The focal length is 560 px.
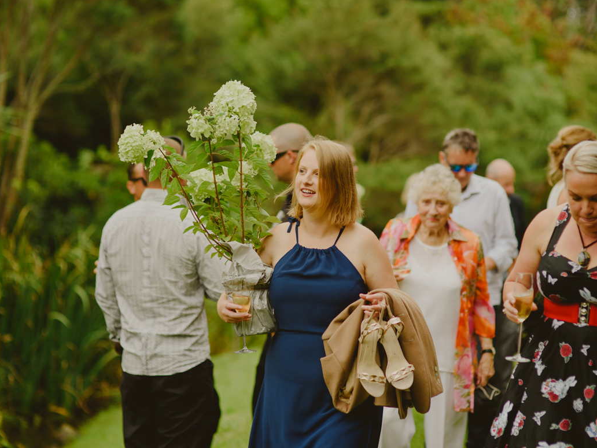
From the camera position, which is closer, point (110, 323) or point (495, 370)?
point (110, 323)

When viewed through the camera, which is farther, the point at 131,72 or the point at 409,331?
the point at 131,72

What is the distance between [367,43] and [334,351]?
23.8 m

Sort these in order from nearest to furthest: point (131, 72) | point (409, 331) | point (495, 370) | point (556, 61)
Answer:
1. point (409, 331)
2. point (495, 370)
3. point (131, 72)
4. point (556, 61)

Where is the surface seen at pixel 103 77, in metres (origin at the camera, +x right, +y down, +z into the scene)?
(-7.32, -5.50, 21.10)

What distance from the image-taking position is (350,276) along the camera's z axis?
2650mm

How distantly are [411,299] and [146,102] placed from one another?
21762 mm

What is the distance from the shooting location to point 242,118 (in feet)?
8.16

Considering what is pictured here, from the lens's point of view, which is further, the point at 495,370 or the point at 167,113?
the point at 167,113

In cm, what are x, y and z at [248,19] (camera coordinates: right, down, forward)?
(-267, -1090, 2985)

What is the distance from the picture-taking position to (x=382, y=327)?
2.38m

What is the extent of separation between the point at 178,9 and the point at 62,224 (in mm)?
12243

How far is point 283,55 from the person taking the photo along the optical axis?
82.7 ft

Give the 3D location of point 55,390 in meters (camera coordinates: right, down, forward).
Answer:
(-2.77, 1.90, 6.40)

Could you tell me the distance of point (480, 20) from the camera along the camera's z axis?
29.0m

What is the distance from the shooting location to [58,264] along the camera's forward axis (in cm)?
642

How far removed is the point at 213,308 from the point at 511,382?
704cm

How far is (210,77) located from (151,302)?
877 inches

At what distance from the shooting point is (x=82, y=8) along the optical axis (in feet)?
52.3

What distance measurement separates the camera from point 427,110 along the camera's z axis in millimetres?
24925

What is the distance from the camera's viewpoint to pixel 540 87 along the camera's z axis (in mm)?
25891

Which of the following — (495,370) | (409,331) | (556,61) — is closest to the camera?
(409,331)

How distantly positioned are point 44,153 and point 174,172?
39.2 feet
